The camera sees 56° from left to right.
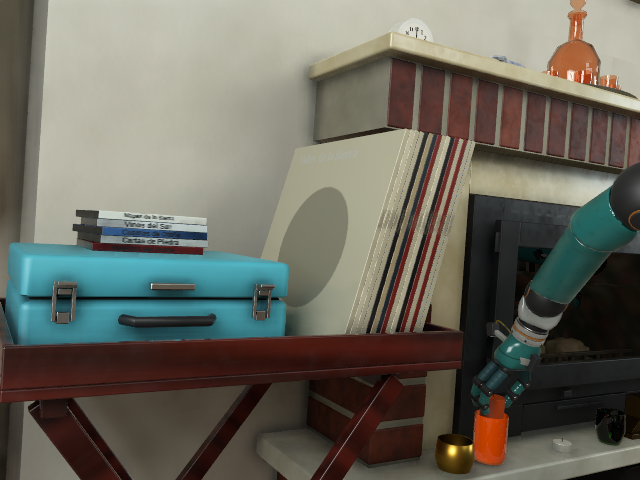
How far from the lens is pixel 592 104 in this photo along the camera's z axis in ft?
4.146

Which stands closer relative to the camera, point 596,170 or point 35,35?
point 35,35

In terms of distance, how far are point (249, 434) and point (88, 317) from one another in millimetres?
645

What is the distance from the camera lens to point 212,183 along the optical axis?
44.48 inches

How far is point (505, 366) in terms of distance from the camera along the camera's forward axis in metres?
1.069

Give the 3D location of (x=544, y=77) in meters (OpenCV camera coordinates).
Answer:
(0.429, -0.311, 1.158)

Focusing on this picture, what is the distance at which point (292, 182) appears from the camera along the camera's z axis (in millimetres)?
1023

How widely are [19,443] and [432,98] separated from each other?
92.4cm

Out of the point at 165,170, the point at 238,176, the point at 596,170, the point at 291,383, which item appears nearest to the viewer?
the point at 165,170

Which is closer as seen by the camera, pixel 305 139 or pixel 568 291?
pixel 568 291

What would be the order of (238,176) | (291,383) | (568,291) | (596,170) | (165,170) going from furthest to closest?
(596,170) → (291,383) → (238,176) → (165,170) → (568,291)

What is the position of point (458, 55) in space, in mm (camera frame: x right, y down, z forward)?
(240, -319, 1048)

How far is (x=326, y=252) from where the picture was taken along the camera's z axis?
85.6cm

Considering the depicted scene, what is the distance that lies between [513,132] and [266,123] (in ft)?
1.565

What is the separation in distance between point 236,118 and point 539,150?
599 mm

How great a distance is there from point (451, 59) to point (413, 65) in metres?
0.067

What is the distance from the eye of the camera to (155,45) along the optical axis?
1066 millimetres

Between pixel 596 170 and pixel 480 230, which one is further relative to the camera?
pixel 596 170

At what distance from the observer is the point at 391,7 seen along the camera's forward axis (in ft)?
4.308

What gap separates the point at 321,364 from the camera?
0.717 metres

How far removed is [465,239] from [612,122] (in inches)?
17.57

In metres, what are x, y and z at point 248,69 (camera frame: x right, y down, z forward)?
(-0.136, -0.325, 1.155)

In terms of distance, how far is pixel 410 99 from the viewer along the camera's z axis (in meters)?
1.038
